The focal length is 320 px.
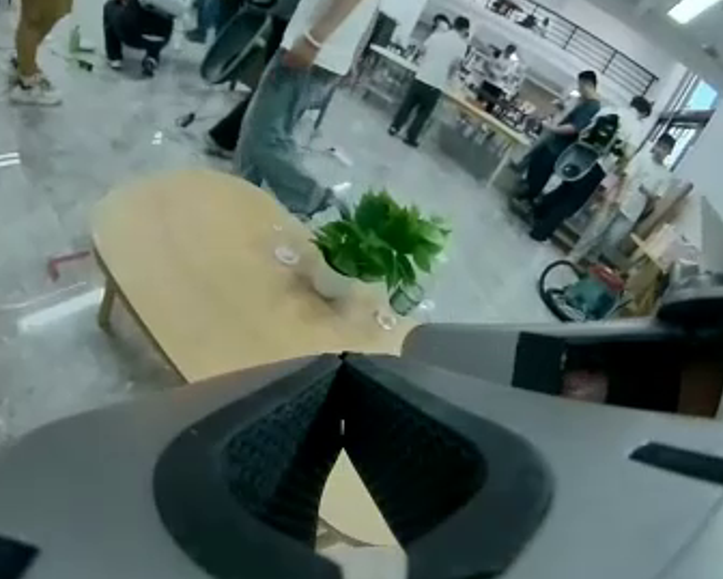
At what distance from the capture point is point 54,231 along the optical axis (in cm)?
94.7

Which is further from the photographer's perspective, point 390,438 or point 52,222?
point 52,222

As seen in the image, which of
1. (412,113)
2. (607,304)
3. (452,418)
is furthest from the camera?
(412,113)

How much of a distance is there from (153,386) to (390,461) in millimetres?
1021

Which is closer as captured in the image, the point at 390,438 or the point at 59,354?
the point at 390,438

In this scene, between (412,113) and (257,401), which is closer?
(257,401)

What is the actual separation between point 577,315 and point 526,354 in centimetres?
262.1

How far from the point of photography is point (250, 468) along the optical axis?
75 mm

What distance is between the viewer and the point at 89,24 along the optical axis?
5.542 ft

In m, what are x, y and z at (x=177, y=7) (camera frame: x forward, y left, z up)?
(1.519, 1.329, 1.901)

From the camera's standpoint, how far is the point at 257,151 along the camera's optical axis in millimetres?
1130

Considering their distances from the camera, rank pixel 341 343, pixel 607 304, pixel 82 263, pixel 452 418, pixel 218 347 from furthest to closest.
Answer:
pixel 607 304 → pixel 82 263 → pixel 341 343 → pixel 218 347 → pixel 452 418

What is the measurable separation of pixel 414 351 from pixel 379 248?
1.595 feet

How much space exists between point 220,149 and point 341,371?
74.41 inches

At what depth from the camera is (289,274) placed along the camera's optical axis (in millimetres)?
746

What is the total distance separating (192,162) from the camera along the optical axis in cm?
153.1

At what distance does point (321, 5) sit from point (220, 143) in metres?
1.088

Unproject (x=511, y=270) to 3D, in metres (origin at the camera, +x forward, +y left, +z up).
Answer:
(2.399, -1.132, 0.109)

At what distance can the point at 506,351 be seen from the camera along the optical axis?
0.107 metres

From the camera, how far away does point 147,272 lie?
1.890ft

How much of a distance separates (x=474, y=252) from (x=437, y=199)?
65.0 cm

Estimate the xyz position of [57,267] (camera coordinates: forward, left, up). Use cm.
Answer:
(89.6, 105.1, 0.4)

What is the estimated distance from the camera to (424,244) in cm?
61.4
